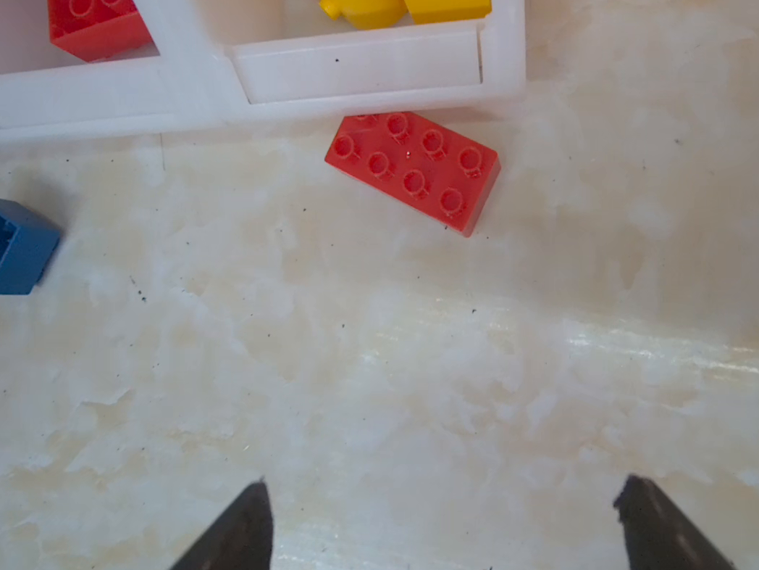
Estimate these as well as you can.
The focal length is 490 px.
<question>what is distance of the blue lego at pixel 2,244 to the camera
(in millimetres)</question>
<answer>Around 220 mm</answer>
<question>How far would I have to move to get from the blue lego at pixel 2,244 to the red oblong lego at pixel 403,154 in a straight line? (in millimetres)</question>
<answer>Around 189 mm</answer>
<question>Estimate how far from the lens the red oblong lego at pixel 403,154 is. (in millimetres)</question>
<answer>Around 193 mm</answer>
<question>How long do you think the red oblong lego at pixel 403,154 is? (in millimetres)</question>
<answer>Around 66 mm</answer>
